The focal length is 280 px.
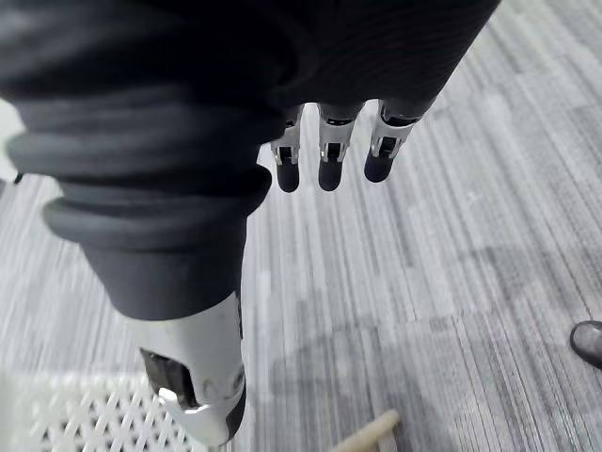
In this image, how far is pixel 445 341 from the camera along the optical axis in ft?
1.752

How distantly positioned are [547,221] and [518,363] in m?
0.275

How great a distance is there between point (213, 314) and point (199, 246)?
2.0cm

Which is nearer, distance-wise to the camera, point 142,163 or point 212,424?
point 142,163

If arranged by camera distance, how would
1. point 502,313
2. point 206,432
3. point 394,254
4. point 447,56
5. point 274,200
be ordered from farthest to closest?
point 274,200
point 394,254
point 502,313
point 206,432
point 447,56

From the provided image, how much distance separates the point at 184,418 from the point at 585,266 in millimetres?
696

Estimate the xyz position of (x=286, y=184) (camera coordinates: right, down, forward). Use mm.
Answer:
(-5, -38, 206)

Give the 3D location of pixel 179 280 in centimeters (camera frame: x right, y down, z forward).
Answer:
(-2.4, 0.9, 6.1)

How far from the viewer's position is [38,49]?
0.129 feet

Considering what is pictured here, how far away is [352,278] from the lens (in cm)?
64.2

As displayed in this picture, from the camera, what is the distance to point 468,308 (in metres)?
0.541

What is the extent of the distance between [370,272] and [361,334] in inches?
5.27

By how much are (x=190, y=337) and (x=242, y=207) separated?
3.4 cm

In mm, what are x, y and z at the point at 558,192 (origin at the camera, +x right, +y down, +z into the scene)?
(527, -88, 561)

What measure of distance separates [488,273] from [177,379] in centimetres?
63.0

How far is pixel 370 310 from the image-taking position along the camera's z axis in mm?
603

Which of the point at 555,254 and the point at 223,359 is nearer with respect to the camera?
the point at 223,359

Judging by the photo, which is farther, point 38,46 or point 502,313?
point 502,313

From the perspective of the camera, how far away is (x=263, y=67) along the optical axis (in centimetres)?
5.1

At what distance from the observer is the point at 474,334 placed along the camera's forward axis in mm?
523

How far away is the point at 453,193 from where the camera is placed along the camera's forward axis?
0.632 m

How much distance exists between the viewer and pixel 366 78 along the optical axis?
0.074 m

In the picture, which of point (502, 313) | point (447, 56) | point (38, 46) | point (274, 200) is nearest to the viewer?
point (38, 46)
